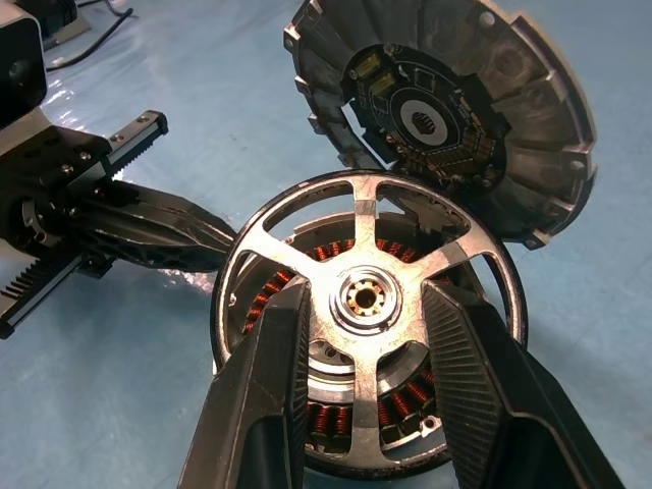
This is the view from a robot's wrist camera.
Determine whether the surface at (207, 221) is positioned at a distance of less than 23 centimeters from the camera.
Yes.

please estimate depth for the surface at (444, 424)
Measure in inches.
3.1 inches or so.

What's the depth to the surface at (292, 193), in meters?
0.110 meters from the camera.

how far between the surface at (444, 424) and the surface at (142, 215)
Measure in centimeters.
It comes to 13.0 centimeters.

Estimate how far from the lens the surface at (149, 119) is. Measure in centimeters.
19.7 centimeters or so.

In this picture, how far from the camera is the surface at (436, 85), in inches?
It's 3.8 inches away.

